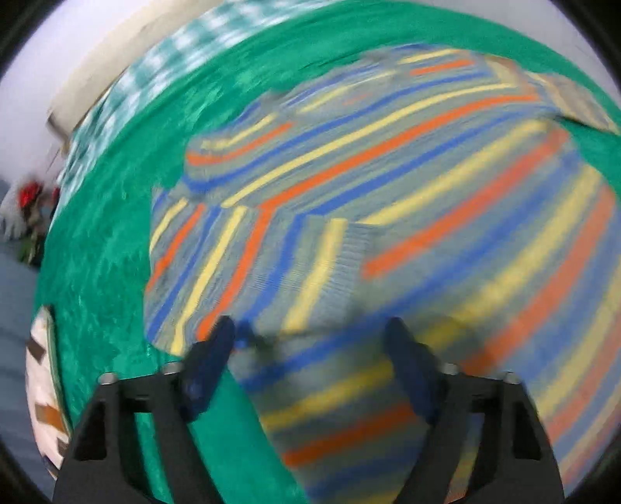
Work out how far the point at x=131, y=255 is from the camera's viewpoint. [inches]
8.3
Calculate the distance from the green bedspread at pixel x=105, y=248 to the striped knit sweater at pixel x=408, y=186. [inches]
14.2
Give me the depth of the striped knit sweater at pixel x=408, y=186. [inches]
5.3
